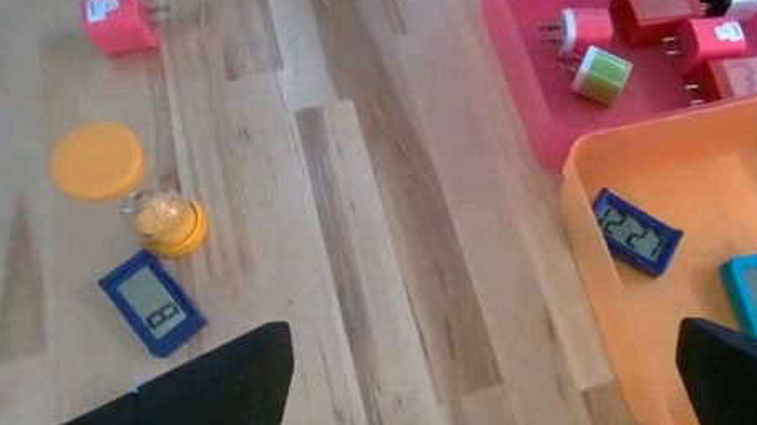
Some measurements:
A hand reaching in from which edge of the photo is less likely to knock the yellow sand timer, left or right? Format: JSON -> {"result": "right"}
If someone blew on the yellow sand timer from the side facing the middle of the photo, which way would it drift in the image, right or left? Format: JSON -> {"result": "left"}
